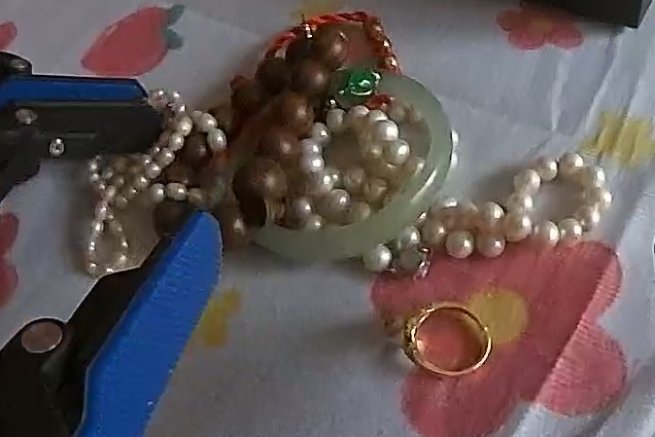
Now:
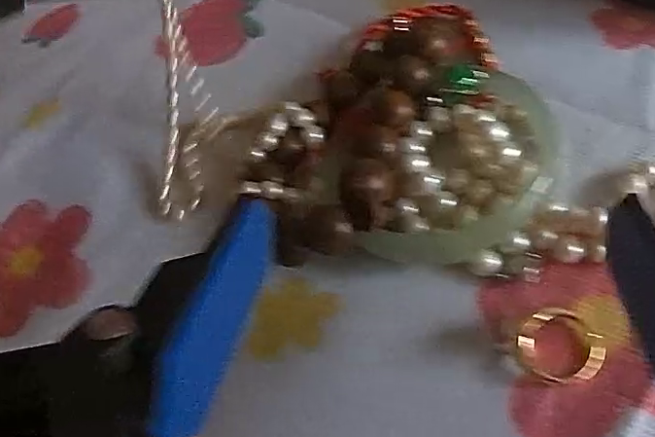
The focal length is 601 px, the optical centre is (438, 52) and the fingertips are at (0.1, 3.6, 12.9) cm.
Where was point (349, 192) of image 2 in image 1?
[244, 190]
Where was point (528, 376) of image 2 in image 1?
[419, 369]
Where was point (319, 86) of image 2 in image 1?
[228, 93]
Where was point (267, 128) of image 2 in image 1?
[176, 131]
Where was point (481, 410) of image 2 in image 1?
[375, 403]
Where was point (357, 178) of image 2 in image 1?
[251, 176]
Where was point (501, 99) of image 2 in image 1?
[400, 101]
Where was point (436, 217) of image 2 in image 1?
[330, 214]
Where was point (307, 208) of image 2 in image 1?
[209, 208]
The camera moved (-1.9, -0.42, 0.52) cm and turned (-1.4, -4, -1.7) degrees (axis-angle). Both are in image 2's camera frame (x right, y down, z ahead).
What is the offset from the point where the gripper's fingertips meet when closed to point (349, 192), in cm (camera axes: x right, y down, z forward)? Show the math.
Same point in image 1: (244, 190)
Lens distortion: too large to triangulate
Depth by eye ≈ 14.8 cm
Right of the camera = (x − centre x) × depth ÷ focal length = (349 − 438) × 14.8 ÷ 601 = -2.2 cm
Down from the camera = (y − centre y) × depth ÷ focal length = (192 − 52) × 14.8 ÷ 601 = 3.4 cm
From the fingertips = (right, down, depth) − fingertips = (-2.2, 3.4, 14.8) − (0.1, 3.6, 12.9) = (-2.3, -0.2, 1.9) cm
Would closing now pinch that exact spot? no
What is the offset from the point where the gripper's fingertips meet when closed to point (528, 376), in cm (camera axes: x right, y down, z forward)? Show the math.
Same point in image 1: (419, 369)
Lens distortion: too large to triangulate
Depth by eye ≈ 12.8 cm
Right of the camera ≈ 2.2 cm
Down from the camera ≈ 7.7 cm
From the fingertips = (right, down, depth) − fingertips = (2.2, 7.7, 12.8) − (0.1, 3.6, 12.9) = (2.1, 4.1, -0.1) cm
Would closing now pinch that exact spot? no
